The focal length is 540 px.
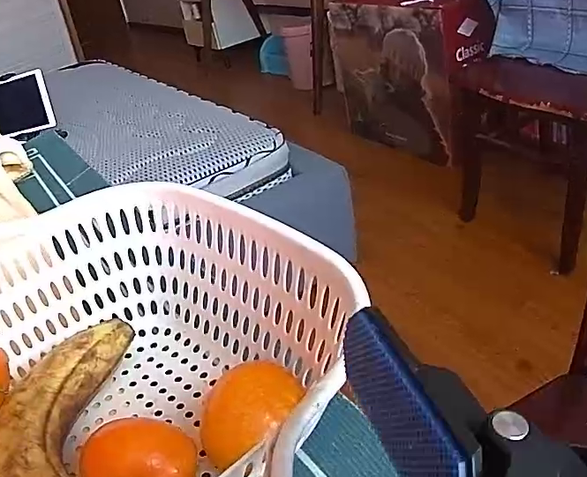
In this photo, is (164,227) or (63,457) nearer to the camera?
(63,457)

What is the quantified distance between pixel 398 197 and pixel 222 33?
6.551 ft

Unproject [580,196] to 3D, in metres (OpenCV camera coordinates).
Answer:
(0.692, -0.072, 1.161)

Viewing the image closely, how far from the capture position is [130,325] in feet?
0.803

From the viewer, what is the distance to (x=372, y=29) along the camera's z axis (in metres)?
1.778

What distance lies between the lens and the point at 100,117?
1.588 m

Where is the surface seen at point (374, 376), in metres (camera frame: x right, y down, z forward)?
(0.017, 0.026, 0.103)

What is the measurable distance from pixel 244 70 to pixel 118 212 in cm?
302.2

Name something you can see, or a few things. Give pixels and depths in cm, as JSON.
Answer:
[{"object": "white basket", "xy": [185, 242], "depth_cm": 24.6}]

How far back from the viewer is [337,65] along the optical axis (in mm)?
2025

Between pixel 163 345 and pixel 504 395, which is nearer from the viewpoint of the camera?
pixel 163 345

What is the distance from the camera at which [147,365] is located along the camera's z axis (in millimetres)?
248

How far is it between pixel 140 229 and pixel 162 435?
0.112 m

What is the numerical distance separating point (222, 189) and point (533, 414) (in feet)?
2.843

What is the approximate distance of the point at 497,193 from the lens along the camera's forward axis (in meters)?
1.624

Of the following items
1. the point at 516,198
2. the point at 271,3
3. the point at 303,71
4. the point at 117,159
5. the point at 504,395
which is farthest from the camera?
the point at 271,3

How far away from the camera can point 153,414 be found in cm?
22.3

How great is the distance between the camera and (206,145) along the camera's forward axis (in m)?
1.256
